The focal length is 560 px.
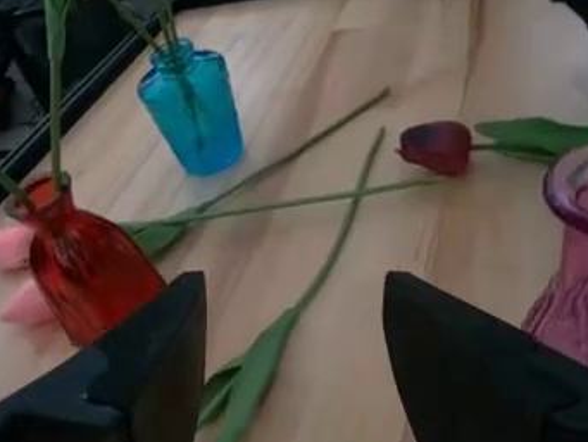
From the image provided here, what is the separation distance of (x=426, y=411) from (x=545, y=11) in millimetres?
504

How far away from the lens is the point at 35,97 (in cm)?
268.0

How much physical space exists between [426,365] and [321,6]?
610 millimetres

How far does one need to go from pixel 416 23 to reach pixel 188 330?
0.52m

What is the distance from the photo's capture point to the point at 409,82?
0.47 metres

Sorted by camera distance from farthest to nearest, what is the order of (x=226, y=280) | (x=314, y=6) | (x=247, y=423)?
(x=314, y=6), (x=226, y=280), (x=247, y=423)

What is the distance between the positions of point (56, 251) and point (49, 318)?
9.4cm

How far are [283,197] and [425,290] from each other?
307 mm

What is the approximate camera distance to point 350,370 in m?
0.29

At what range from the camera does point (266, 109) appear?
499mm

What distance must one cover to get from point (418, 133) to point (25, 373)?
295mm

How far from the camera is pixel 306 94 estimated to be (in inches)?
19.75

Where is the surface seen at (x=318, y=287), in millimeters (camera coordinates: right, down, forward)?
(13, 39, 335)

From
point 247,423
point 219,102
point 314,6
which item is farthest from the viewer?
point 314,6

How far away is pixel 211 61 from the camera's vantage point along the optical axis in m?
0.41

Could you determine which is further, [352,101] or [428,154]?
[352,101]

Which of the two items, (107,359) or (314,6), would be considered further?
(314,6)

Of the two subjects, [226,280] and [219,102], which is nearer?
[226,280]

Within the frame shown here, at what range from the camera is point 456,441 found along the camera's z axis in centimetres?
8.0

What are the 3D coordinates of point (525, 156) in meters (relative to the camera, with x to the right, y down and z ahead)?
(0.148, -0.042, 0.370)

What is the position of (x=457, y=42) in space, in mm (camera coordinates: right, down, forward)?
(144, -158, 500)

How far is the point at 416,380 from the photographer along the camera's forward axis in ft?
0.30

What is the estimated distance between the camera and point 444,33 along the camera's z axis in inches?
20.29
